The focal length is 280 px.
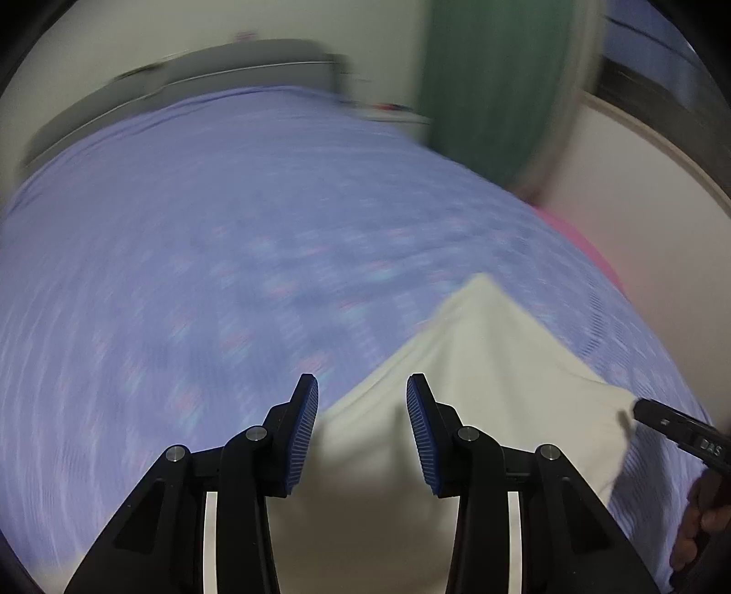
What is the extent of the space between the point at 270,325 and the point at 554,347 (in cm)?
27.7

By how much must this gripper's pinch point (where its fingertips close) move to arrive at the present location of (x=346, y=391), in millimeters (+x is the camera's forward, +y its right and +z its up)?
(72, -13, -25)

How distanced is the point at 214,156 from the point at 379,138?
1.469 ft

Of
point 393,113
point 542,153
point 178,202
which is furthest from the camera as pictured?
point 393,113

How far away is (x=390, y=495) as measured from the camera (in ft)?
0.502

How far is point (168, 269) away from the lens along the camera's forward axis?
26.7cm

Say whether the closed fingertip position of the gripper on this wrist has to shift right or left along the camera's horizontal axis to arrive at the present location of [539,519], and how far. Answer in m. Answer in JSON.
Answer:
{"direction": "right", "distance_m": 0.044}

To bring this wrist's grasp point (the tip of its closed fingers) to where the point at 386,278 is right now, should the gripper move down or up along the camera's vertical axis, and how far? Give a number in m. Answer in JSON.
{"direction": "up", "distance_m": 0.068}

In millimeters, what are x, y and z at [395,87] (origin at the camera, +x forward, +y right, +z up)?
(1468, 214, 1527)

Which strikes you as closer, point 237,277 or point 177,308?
point 177,308

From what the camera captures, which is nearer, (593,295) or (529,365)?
(529,365)

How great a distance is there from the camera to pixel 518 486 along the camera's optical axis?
0.061 m

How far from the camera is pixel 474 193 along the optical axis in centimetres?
48.3

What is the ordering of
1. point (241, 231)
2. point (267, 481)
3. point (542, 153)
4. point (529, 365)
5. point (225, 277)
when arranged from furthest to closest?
point (542, 153), point (241, 231), point (225, 277), point (529, 365), point (267, 481)

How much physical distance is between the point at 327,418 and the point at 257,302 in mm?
132

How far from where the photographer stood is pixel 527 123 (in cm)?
87.4

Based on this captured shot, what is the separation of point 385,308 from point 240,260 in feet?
0.551

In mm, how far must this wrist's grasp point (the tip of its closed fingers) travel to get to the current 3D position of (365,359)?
92

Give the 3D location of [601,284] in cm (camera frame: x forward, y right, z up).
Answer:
(35.0, 40.1, 4.3)

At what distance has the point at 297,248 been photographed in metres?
0.309

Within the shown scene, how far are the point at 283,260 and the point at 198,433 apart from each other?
0.196m

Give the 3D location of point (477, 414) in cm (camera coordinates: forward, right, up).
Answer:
(19.4, 8.7, -8.0)

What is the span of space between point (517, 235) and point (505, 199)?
0.491ft

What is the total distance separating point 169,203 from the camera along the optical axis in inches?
14.39

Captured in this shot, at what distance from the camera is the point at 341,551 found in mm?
127

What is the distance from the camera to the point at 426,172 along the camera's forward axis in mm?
527
